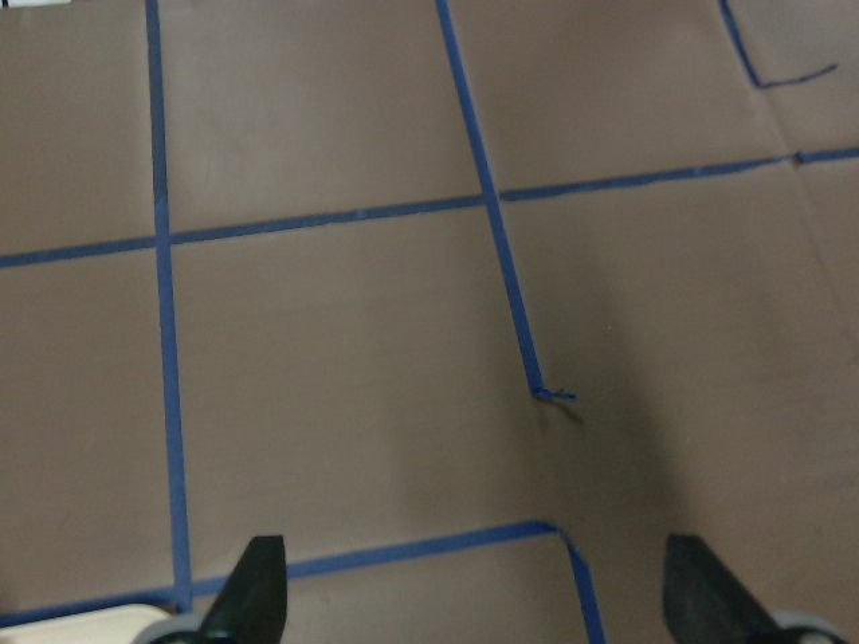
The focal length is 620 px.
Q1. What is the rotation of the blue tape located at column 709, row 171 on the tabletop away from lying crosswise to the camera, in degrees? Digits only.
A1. 10

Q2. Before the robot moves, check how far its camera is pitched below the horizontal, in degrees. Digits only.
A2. 71

